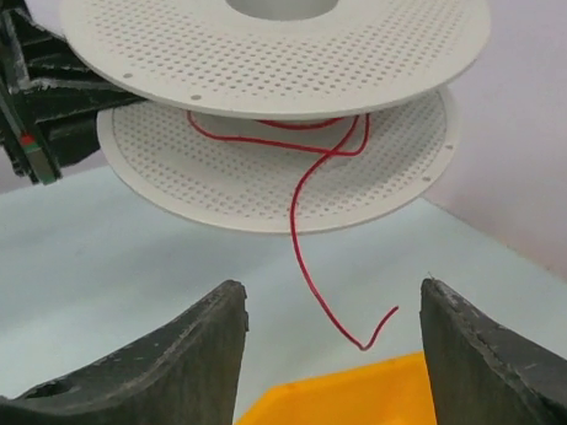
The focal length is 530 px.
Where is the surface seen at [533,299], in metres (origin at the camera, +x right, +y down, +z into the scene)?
(0.308, 0.107, 0.621)

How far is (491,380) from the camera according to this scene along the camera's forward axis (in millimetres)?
77

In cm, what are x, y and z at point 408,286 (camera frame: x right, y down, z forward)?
(15.2, 8.9, 62.3)

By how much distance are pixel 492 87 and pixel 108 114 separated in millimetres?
570

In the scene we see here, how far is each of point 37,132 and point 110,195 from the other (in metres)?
0.455

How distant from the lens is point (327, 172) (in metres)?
0.251

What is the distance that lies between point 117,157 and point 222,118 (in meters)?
0.054

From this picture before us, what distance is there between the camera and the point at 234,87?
0.194m

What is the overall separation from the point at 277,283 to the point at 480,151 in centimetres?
36.2

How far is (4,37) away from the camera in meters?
0.283

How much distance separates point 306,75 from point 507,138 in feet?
1.938

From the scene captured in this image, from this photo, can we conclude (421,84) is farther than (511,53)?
No

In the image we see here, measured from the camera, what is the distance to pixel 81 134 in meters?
0.293

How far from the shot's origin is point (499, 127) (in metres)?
0.708

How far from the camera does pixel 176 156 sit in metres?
0.261

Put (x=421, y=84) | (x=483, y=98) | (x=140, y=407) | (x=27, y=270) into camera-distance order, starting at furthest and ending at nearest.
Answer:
(x=483, y=98) > (x=27, y=270) > (x=421, y=84) > (x=140, y=407)

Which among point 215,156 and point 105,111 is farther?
point 105,111

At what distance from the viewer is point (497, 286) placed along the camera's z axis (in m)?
0.633

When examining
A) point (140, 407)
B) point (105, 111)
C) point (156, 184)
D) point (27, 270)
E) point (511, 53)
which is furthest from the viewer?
point (511, 53)

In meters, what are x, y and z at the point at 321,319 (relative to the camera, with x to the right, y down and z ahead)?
(0.042, 0.116, 0.566)

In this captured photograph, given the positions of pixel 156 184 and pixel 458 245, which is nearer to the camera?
pixel 156 184

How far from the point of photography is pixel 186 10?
0.228 m

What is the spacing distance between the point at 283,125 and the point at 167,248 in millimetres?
411
